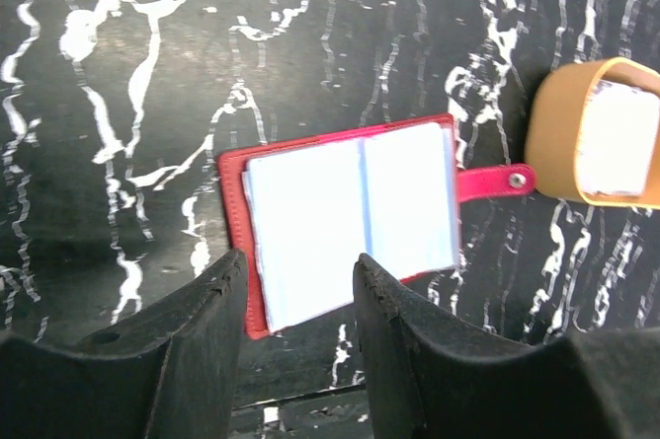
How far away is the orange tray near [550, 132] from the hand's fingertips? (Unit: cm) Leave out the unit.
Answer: 23.6
